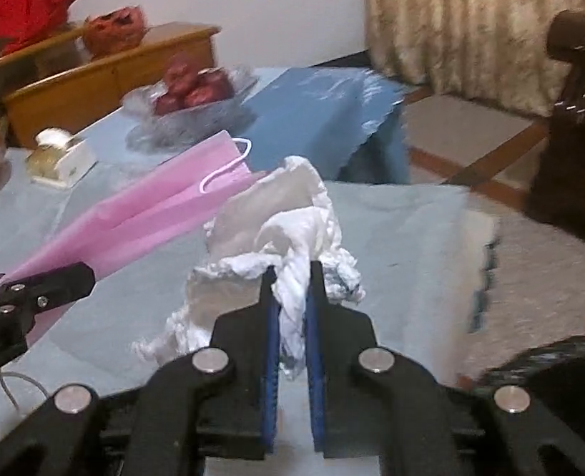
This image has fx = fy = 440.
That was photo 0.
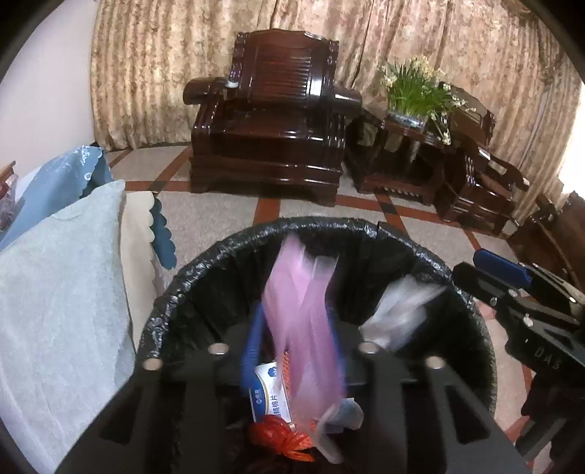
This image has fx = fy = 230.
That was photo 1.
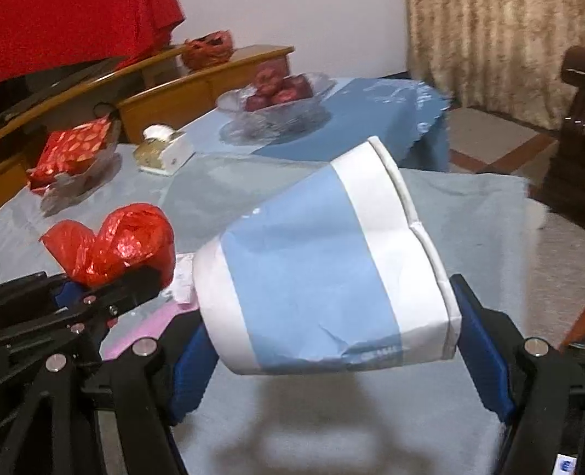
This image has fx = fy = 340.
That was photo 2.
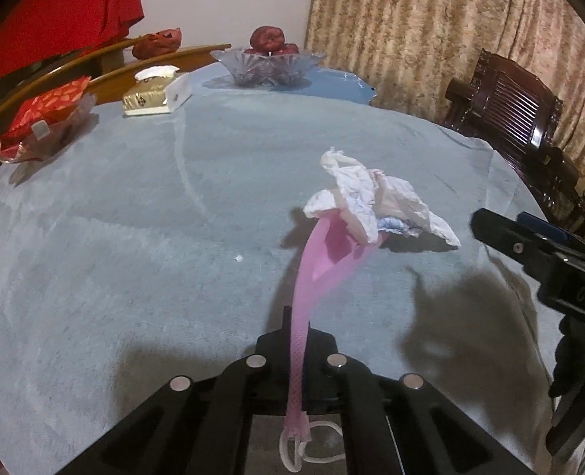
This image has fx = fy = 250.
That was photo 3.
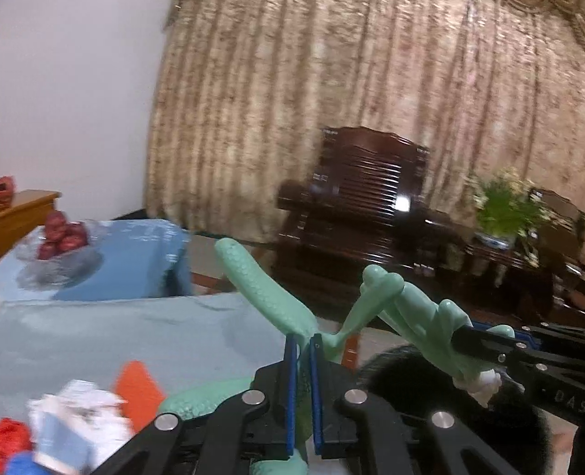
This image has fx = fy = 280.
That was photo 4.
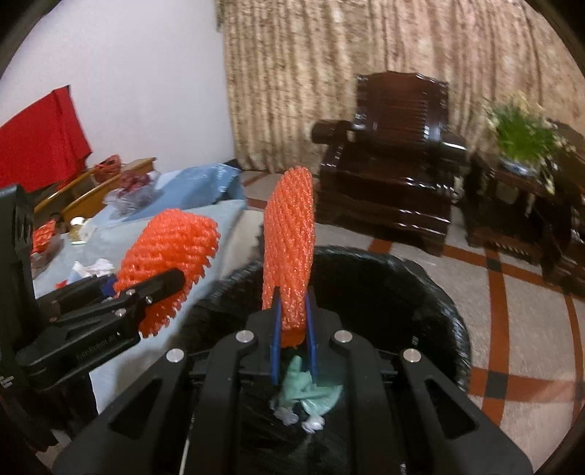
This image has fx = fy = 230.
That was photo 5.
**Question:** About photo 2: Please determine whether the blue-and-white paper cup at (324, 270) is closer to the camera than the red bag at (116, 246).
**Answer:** yes

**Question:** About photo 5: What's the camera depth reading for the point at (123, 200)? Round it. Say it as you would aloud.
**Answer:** sixty-one centimetres

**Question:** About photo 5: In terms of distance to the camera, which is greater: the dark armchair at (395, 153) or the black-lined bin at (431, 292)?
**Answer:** the dark armchair

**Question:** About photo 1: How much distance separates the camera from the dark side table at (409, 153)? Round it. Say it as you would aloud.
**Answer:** one hundred sixty-three centimetres

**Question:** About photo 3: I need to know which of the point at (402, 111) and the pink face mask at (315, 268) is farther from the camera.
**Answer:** the point at (402, 111)

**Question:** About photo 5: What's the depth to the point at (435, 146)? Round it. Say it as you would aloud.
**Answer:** one hundred eighteen centimetres

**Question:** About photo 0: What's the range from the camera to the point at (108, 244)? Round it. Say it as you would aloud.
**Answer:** twenty-two centimetres

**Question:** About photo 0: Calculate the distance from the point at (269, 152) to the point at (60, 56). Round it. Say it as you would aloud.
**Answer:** one hundred fourteen centimetres

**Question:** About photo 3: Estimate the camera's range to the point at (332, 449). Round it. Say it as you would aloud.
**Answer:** eight centimetres

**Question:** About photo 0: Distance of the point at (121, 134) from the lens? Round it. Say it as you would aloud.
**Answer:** eighty-six centimetres

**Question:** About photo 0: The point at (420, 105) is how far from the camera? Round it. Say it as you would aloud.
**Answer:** two hundred eight centimetres

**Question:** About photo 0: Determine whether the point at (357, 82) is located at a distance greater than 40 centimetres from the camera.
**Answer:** yes

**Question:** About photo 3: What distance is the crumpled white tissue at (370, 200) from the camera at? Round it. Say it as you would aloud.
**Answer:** fourteen centimetres

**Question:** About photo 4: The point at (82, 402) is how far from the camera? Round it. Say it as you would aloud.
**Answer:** twenty centimetres

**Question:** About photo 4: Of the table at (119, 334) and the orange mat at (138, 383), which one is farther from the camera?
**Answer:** the table

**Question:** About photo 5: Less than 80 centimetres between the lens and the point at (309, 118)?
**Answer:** no

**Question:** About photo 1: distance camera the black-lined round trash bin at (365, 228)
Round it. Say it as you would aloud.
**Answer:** twenty-five centimetres

